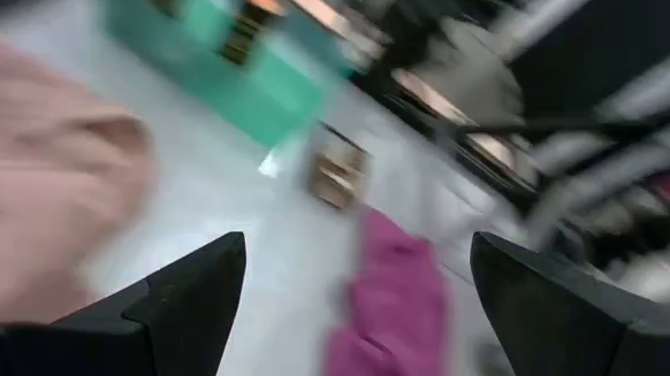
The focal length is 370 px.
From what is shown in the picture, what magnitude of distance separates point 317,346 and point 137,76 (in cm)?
31.8

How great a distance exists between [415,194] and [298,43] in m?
0.275

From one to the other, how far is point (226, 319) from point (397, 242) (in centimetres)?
33.8

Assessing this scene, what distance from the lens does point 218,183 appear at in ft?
1.190

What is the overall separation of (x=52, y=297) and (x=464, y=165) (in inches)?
24.07

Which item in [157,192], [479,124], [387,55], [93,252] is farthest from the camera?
[479,124]

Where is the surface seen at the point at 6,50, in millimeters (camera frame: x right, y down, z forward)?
(-243, -102, 267)

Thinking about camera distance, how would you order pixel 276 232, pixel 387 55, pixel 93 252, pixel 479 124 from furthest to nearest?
1. pixel 479 124
2. pixel 387 55
3. pixel 276 232
4. pixel 93 252

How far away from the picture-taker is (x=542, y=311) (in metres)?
0.077

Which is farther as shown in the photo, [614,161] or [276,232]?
[614,161]

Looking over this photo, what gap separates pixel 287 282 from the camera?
0.350m

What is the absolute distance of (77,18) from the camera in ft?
1.200

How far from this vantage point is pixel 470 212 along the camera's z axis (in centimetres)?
60.3

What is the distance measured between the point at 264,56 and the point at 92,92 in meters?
0.249

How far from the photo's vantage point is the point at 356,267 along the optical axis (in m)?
0.406

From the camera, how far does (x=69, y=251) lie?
235 mm

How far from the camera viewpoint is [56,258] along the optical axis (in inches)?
8.87

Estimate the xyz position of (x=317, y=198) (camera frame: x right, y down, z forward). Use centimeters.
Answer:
(-2.1, 1.2, 42.7)

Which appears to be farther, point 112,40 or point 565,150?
point 565,150

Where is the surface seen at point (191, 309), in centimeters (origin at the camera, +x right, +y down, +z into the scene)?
(-2.8, 2.4, 7.1)

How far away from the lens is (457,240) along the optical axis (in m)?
0.541

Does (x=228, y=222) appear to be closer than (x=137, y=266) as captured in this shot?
No

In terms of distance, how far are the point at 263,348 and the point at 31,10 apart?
37.7 cm
